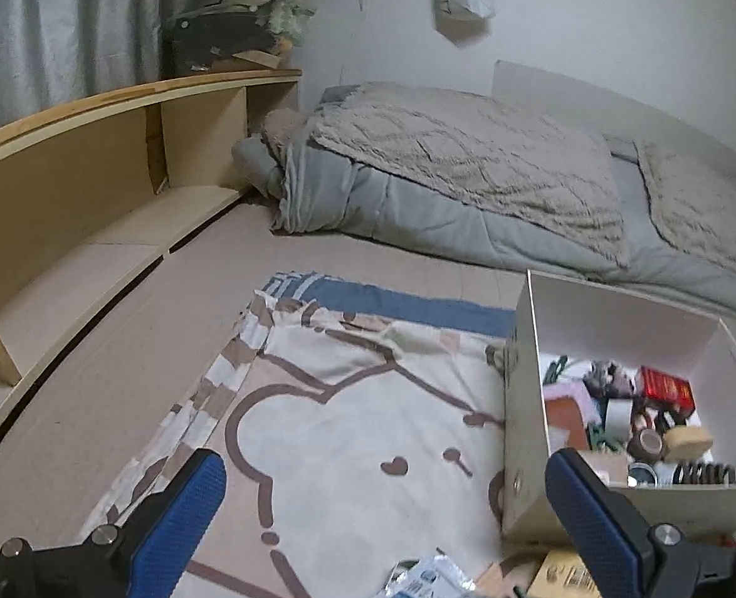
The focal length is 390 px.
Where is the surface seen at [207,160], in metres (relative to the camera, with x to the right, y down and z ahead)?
(-0.395, -0.352, 0.857)

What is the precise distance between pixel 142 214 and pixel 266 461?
27.36 inches

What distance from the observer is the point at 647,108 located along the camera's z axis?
0.826 metres

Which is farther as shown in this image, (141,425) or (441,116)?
(441,116)

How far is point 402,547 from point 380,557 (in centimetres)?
2.1

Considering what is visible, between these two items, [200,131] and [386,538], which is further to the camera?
[200,131]

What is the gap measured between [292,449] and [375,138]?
594mm

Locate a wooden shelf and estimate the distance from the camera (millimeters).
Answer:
(73, 177), 586 millimeters

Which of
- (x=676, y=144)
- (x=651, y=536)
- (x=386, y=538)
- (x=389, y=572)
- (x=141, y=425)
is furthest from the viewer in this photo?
(x=676, y=144)

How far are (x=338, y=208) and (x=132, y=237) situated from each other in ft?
1.347

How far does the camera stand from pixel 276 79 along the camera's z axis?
2.906ft

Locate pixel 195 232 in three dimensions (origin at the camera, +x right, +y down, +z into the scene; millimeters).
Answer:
(-349, -142, 720)

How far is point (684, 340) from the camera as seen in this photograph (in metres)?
0.390

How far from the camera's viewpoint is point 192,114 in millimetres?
796

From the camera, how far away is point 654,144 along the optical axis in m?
0.817

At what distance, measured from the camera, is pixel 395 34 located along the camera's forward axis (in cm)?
92.0

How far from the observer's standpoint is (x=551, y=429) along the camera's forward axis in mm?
312

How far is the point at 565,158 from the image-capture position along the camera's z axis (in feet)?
2.473
